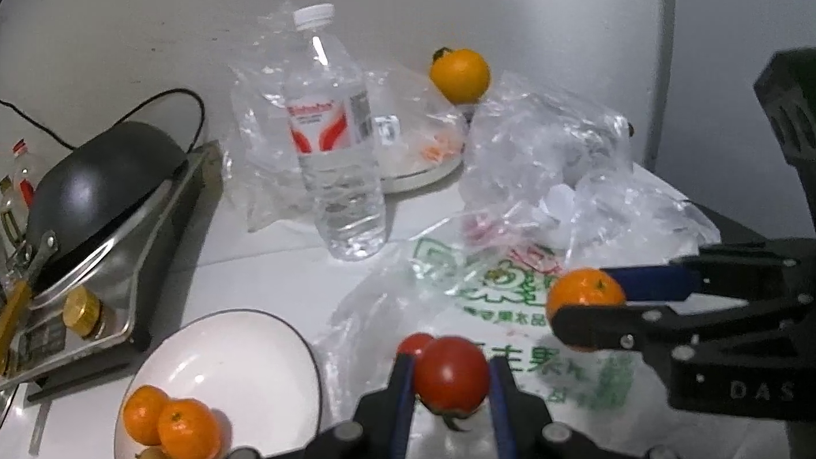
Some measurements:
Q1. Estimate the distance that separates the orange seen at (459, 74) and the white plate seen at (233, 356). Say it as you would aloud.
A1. forty-seven centimetres

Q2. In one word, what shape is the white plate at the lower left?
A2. Round

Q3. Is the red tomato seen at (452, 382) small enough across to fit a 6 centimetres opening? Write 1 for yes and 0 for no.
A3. 1

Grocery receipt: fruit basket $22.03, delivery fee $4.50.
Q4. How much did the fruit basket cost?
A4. The fruit basket cost $22.03.

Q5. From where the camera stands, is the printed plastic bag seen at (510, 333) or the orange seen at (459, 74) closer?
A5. the printed plastic bag

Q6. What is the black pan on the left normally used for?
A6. Cooking food

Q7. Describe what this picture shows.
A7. Robot grippers hold fruit above a white table with a plate, a clear bottle, plastic bags and a stove.

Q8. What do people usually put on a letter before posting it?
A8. A postage stamp

